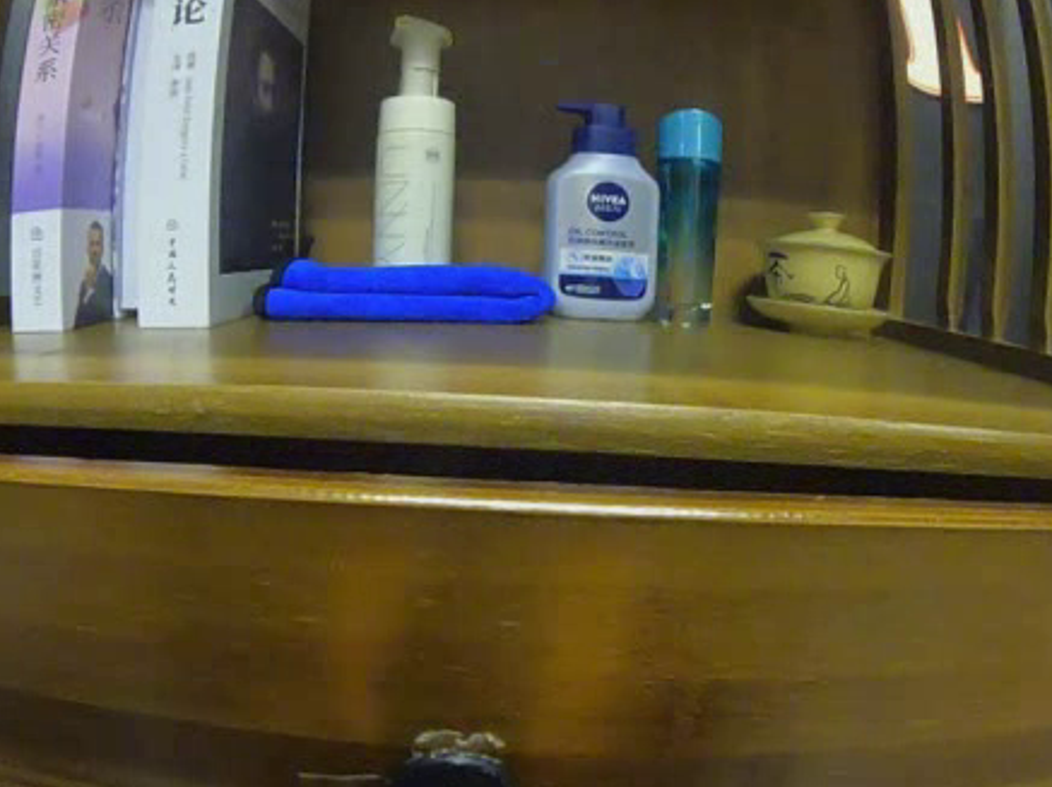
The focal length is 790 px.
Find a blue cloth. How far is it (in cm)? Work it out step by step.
Position in the image: (331, 280)
Endpoints: (280, 276), (545, 283)
Span in pixels = √((545 − 280)² + (283 − 276)²) = 265 px
Physical span ≈ 12.5 cm
Distance from the camera = focal length × physical span ÷ span in pixels = 790 × 12.5 ÷ 265 = 37.3 cm
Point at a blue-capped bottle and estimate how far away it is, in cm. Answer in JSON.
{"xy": [598, 249], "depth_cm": 39.0}
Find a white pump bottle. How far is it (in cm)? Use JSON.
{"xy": [415, 116], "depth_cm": 37.4}
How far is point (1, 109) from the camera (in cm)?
30.6
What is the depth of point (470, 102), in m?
0.458
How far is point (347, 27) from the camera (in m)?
0.440
